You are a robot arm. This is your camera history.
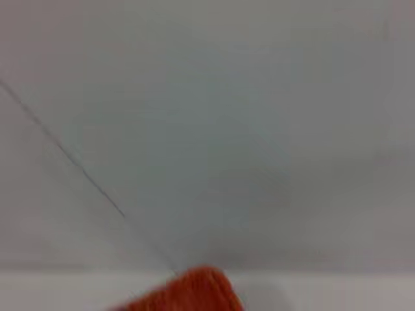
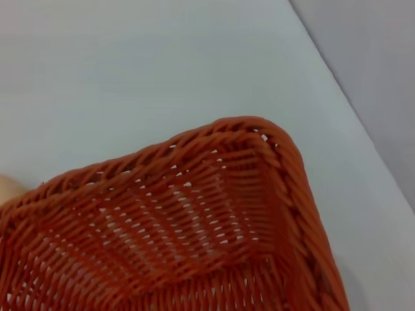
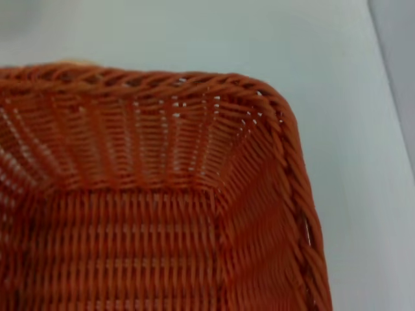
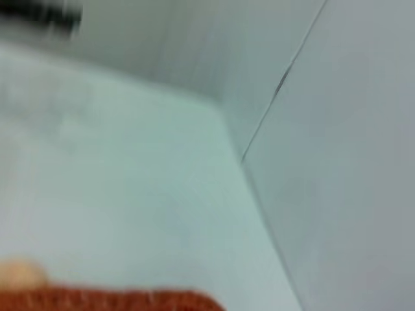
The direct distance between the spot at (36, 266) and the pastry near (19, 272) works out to 4.3 cm.
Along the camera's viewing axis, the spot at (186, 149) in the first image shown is 35.6 cm out.
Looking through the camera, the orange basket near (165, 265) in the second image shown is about 34.3 cm away.
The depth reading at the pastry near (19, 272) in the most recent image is 32.5 cm.
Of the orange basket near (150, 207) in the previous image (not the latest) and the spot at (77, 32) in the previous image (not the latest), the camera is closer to the orange basket near (150, 207) in the previous image (not the latest).
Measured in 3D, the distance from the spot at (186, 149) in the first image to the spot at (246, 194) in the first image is 7.3 cm.
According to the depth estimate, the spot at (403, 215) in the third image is 34.0 cm from the camera.
